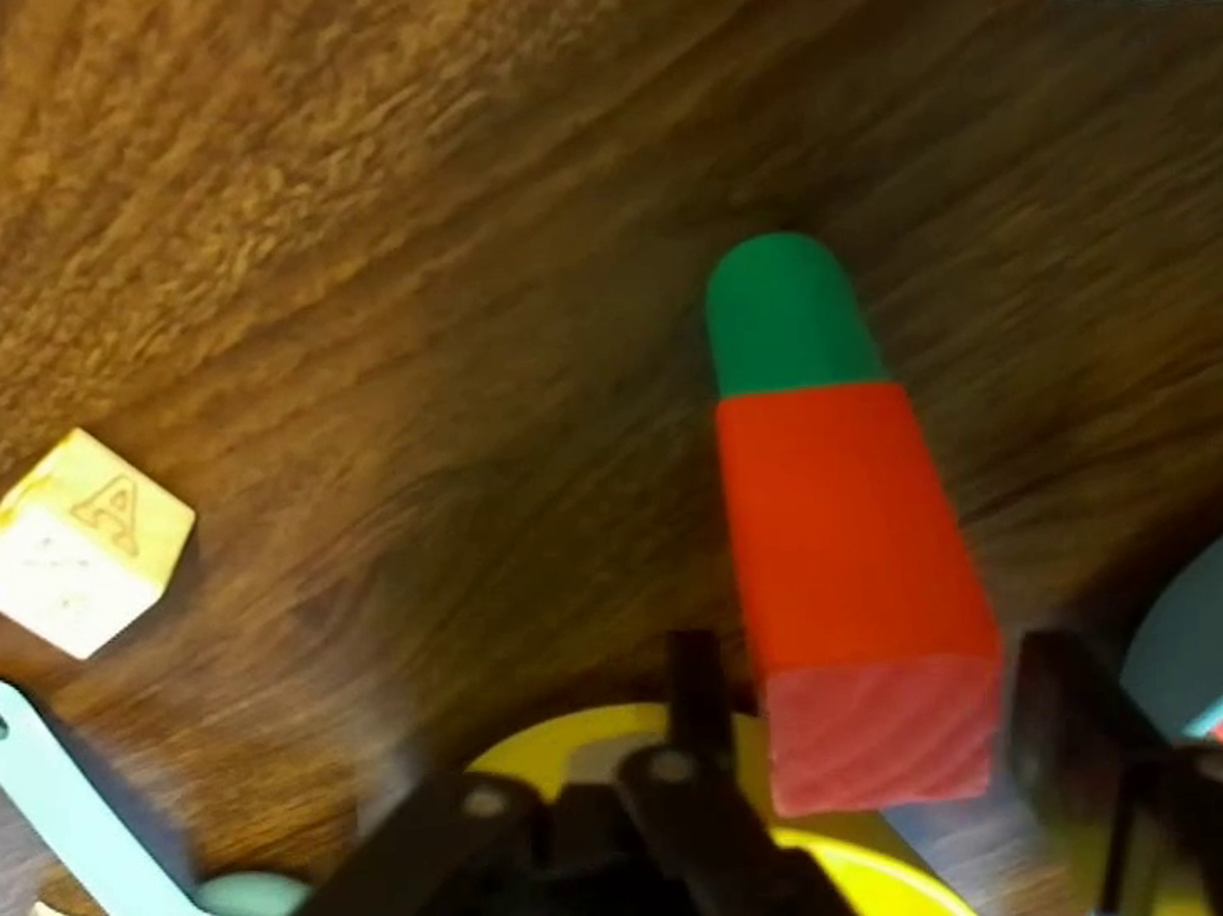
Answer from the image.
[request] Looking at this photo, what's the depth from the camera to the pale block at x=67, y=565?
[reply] 24.8 cm
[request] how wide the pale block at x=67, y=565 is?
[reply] 3.6 cm
